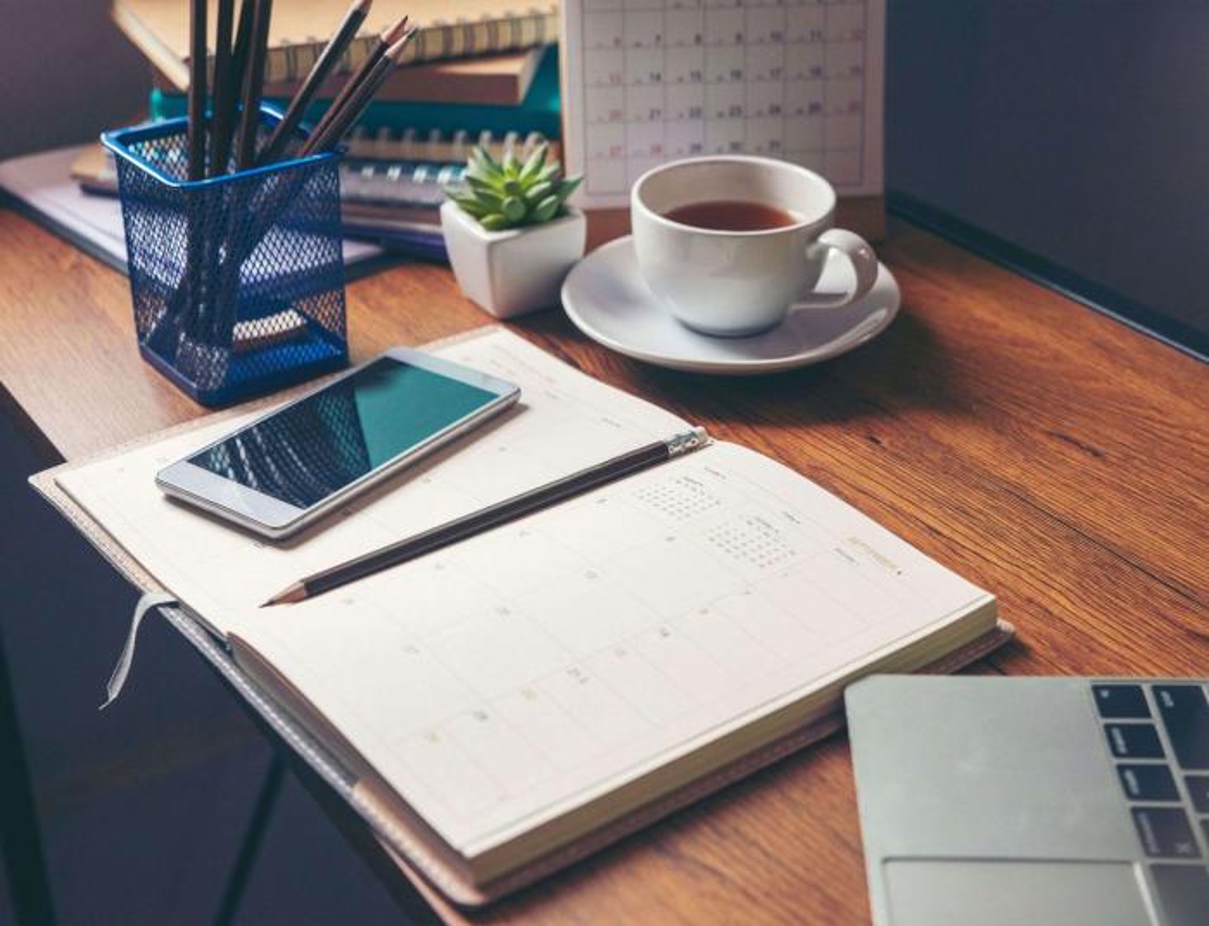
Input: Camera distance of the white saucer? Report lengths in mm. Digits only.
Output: 838
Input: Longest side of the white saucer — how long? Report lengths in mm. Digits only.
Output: 127
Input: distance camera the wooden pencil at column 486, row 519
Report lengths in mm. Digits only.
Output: 726
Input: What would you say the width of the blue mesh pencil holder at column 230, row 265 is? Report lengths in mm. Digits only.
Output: 86
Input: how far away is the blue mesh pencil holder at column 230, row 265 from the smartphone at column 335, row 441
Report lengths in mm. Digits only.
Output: 89
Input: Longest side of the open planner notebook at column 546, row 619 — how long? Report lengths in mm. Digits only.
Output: 306
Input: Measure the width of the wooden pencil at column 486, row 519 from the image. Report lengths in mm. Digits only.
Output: 7
